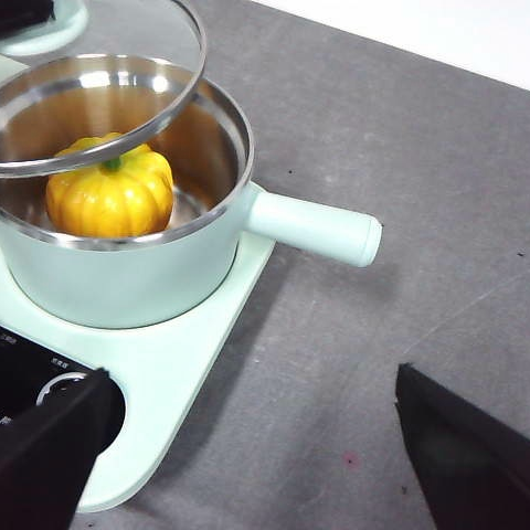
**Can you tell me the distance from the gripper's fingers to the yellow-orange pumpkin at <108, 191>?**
approximately 21.0 cm

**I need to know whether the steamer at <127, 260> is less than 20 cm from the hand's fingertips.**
yes

